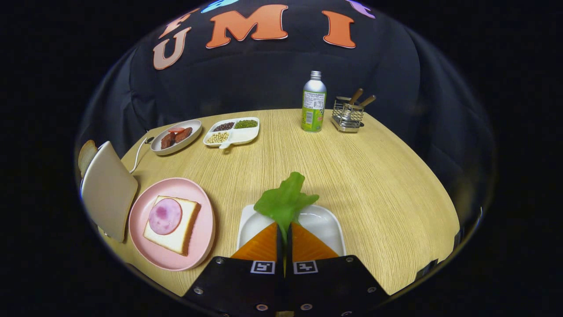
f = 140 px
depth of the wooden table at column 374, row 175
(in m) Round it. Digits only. 0.26
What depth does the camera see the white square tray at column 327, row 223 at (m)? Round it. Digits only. 0.18
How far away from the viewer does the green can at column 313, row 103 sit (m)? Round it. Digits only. 0.34
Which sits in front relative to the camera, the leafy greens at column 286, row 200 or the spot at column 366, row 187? leafy greens at column 286, row 200
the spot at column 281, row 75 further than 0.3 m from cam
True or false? true
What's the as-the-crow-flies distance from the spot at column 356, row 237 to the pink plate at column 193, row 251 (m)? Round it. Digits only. 0.23
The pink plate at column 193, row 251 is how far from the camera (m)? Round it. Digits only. 0.13
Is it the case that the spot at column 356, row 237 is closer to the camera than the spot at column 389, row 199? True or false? true
